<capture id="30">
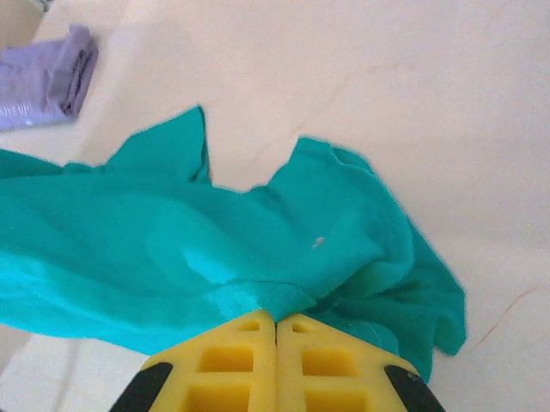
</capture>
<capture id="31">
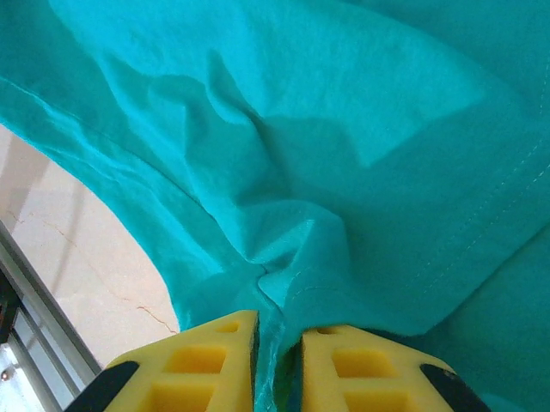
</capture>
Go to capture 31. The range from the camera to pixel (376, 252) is 13.6 centimeters.
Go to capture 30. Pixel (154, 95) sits 47.3 centimeters from the camera.
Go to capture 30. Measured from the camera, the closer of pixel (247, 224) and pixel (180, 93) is pixel (247, 224).
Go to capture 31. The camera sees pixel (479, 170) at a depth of 11.5 centimeters.
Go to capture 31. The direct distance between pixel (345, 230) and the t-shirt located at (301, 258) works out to 2.5 centimeters.
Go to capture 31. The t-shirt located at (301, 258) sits 12.2 centimeters from the camera.
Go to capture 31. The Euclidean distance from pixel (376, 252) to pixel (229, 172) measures 7.4 centimeters.
